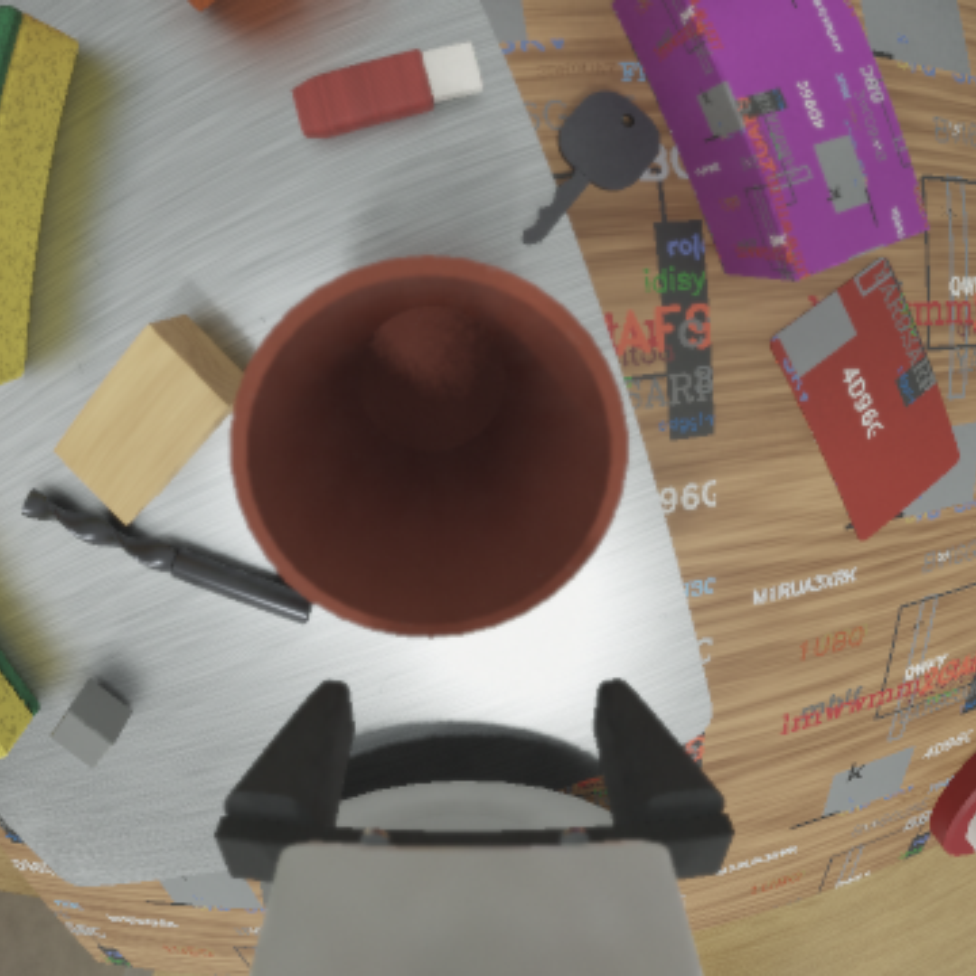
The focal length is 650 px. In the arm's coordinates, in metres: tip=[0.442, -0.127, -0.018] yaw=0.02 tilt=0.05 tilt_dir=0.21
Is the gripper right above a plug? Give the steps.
Plug: at (383, 90)
Spot straight below the gripper: (463, 592)
Gap right in the picture: about -0.020 m
Gap up in the picture: about 0.144 m
Picture right, in the arm's axes = (cos(yaw), sin(yaw)) = (cos(0.02), sin(0.02)) = (1.000, 0.020)
Picture up, in the arm's axes = (-sin(yaw), cos(yaw)) = (-0.020, 1.000)
Move = gap right * picture right + gap up * picture up = -0.020 * (1.000, 0.020) + 0.144 * (-0.020, 1.000) = (-0.023, 0.144) m
Target = tip + move = (0.442, -0.127) + (-0.023, 0.144) = (0.419, 0.017) m
Length of the move = sqrt((-0.023)^2 + 0.144^2) = 0.146 m
Lined up (within 0.02 m)? 0.146 >= 0.02, so no
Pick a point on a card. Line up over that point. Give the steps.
Card: at (868, 397)
Spot straight below the gripper: (463, 592)
Gap right in the picture: about 0.133 m
Gap up in the picture: about 0.064 m
Picture right, in the arm's axes = (cos(yaw), sin(yaw)) = (cos(0.02), sin(0.02)) = (1.000, 0.020)
Picture up, in the arm's axes = (-sin(yaw), cos(yaw)) = (-0.020, 1.000)
Move = gap right * picture right + gap up * picture up = 0.133 * (1.000, 0.020) + 0.064 * (-0.020, 1.000) = (0.132, 0.067) m
Target = tip + move = (0.442, -0.127) + (0.132, 0.067) = (0.574, -0.060) m
Length of the move = sqrt(0.132^2 + 0.067^2) = 0.148 m
Lined up to begin with (within 0.02 m)? 0.148 >= 0.02, so no
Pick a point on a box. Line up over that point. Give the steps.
Box: at (779, 128)
Spot straight below the gripper: (463, 592)
Gap right in the picture: about 0.070 m
Gap up in the picture: about 0.135 m
Picture right, in the arm's axes = (cos(yaw), sin(yaw)) = (cos(0.02), sin(0.02)) = (1.000, 0.020)
Picture up, in the arm's axes = (-sin(yaw), cos(yaw)) = (-0.020, 1.000)
Move = gap right * picture right + gap up * picture up = 0.070 * (1.000, 0.020) + 0.135 * (-0.020, 1.000) = (0.067, 0.136) m
Target = tip + move = (0.442, -0.127) + (0.067, 0.136) = (0.509, 0.009) m
Length of the move = sqrt(0.067^2 + 0.136^2) = 0.152 m
Lined up to begin with (within 0.02 m)? 0.152 >= 0.02, so no
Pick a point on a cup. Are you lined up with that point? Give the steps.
Cup: at (429, 445)
Spot straight below the gripper: (463, 592)
Gap right in the picture: about -0.009 m
Gap up in the picture: about 0.049 m
Picture right, in the arm's axes = (cos(yaw), sin(yaw)) = (cos(0.02), sin(0.02)) = (1.000, 0.020)
Picture up, in the arm's axes = (-sin(yaw), cos(yaw)) = (-0.020, 1.000)
Move = gap right * picture right + gap up * picture up = -0.009 * (1.000, 0.020) + 0.049 * (-0.020, 1.000) = (-0.010, 0.049) m
Target = tip + move = (0.442, -0.127) + (-0.010, 0.049) = (0.432, -0.078) m
Length of the move = sqrt((-0.010)^2 + 0.049^2) = 0.050 m
Lined up (within 0.02 m)? 0.050 >= 0.02, so no
